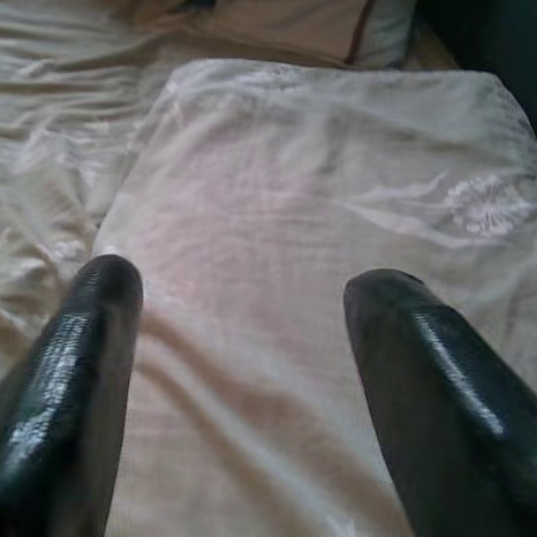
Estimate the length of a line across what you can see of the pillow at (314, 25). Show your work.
True size ≈ 30.2 cm
Edges: (208, 25), (410, 25)
Size in pixels = 410 − 208 = 202 px
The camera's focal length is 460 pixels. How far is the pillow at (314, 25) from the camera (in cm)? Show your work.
Distance from the camera = focal length × true size ÷ size in pixels = 460 × 30.2 ÷ 202 = 68.8 cm
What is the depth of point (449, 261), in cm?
30.9
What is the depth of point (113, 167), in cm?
47.5
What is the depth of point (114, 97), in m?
0.558
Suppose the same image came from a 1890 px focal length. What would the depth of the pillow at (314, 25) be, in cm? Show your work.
Distance from the camera = focal length × true size ÷ size in pixels = 1890 × 30.2 ÷ 202 = 282.6 cm
